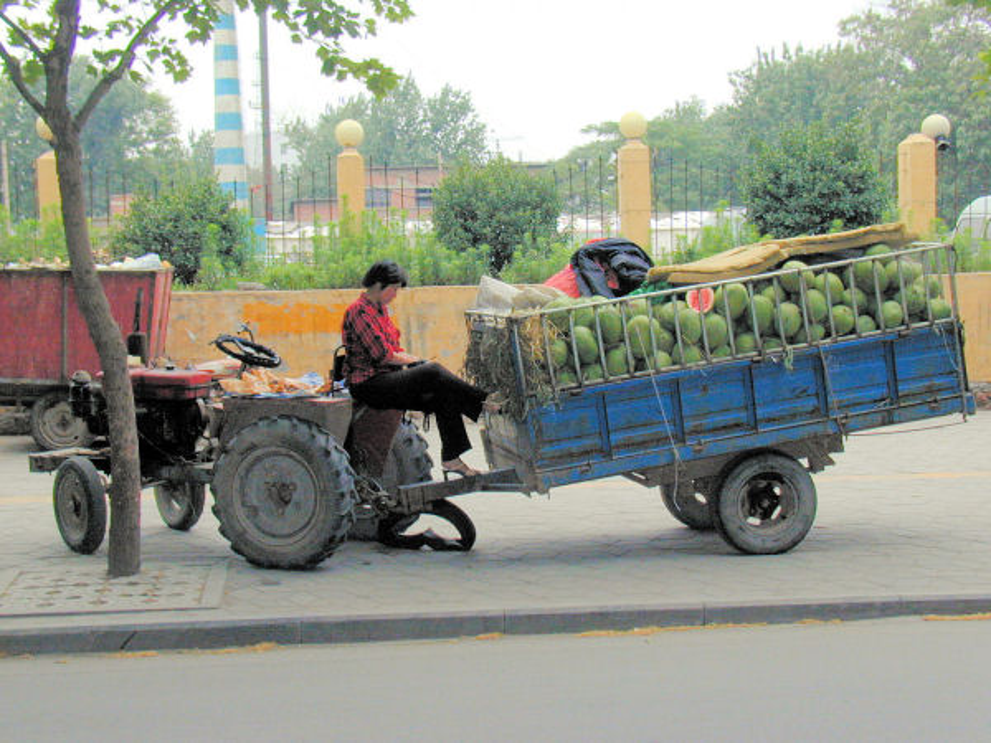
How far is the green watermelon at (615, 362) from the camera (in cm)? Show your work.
Opposite edges: (621, 344), (621, 375)
Actual span ≈ 18.9 cm
Apparent span = 375 - 344 = 31 px
Focal length ≈ 1200 px
Distance = focal length × actual span / apparent span = 1200 × 18.9 / 31 = 731.6 cm
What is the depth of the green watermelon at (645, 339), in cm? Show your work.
Opposite edges: (644, 315), (644, 358)
Actual span ≈ 26.6 cm
Apparent span = 358 - 315 = 43 px
Distance = focal length × actual span / apparent span = 1200 × 26.6 / 43 = 742.3 cm
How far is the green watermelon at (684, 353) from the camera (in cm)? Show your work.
Opposite edges: (670, 355), (702, 355)
Actual span ≈ 19.6 cm
Apparent span = 702 - 670 = 32 px
Distance = focal length × actual span / apparent span = 1200 × 19.6 / 32 = 735.0 cm
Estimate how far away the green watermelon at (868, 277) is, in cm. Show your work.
Opposite edges: (854, 279), (888, 279)
Actual span ≈ 21.6 cm
Apparent span = 888 - 854 = 34 px
Distance = focal length × actual span / apparent span = 1200 × 21.6 / 34 = 762.4 cm
